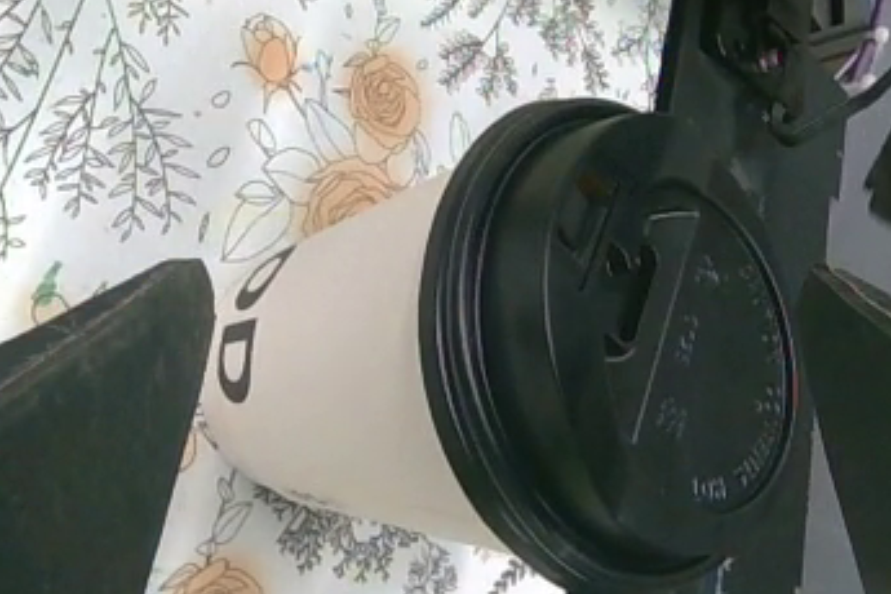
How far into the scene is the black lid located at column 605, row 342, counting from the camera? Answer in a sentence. The z-distance from the camera to the black lid located at column 605, row 342 is 16.8 cm.
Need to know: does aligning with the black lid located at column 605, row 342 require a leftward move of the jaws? No
